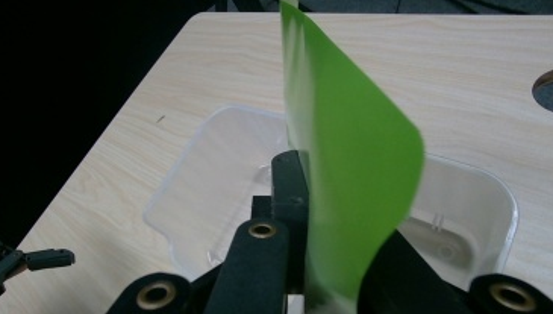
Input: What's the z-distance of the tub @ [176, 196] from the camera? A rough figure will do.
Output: approx. 29 centimetres
